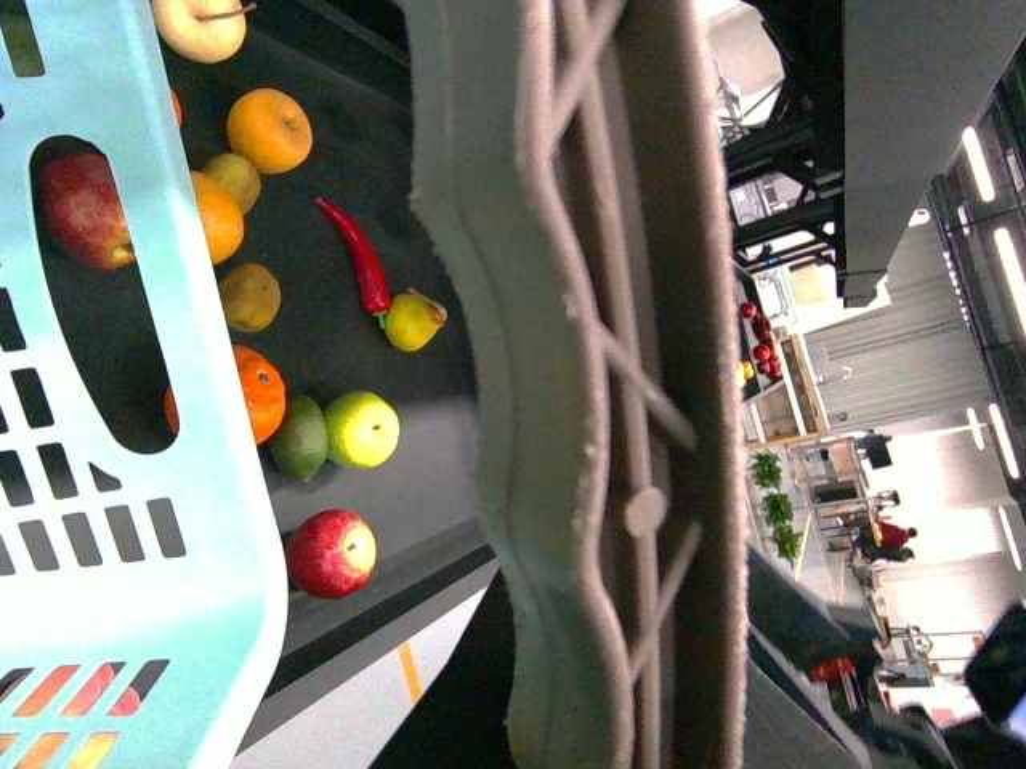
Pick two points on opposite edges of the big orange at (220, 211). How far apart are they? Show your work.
Physical size ≈ 6.4 cm
Edges: (212, 178), (231, 254)
Size in the image = √((231 - 212)² + (254 - 178)²) = 78 px
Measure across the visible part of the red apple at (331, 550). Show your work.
Physical size ≈ 7.5 cm
Edges: (331, 510), (331, 598)
Size in the image = 598 - 510 = 88 px
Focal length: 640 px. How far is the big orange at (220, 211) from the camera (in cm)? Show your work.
Depth = focal length × physical size / size in the image = 640 × 6.4 / 78 = 52.5 cm
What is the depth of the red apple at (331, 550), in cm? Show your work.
Depth = focal length × physical size / size in the image = 640 × 7.5 / 88 = 54.5 cm
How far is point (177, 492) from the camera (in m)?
0.216
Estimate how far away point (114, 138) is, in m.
0.191
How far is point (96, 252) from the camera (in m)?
0.431
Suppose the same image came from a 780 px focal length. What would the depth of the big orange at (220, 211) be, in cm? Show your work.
Depth = focal length × physical size / size in the image = 780 × 6.4 / 78 = 64.0 cm
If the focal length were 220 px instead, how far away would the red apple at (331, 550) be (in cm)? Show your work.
Depth = focal length × physical size / size in the image = 220 × 7.5 / 88 = 18.8 cm
